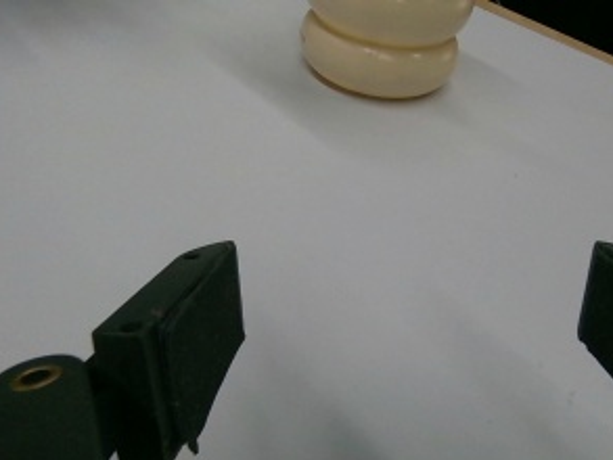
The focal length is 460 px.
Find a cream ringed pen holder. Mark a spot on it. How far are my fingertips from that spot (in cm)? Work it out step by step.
Where the fingertips would meet: pixel (407, 285), depth ≈ 11.2 cm
Cream ringed pen holder: pixel (379, 47), depth ≈ 25.6 cm
Ahead = object depth − fingertip depth = 25.6 − 11.2 = 14.4 cm
Right of the fingertips ≈ -0.4 cm
Down from the fingertips ≈ -12.4 cm
Total distance = √(ahead² + right² + down²) = √(14.4² + (-0.4)² + (-12.4)²) = 19.0 cm
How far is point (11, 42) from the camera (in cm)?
26.4
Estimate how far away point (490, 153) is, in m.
0.257
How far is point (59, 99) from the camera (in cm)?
23.4
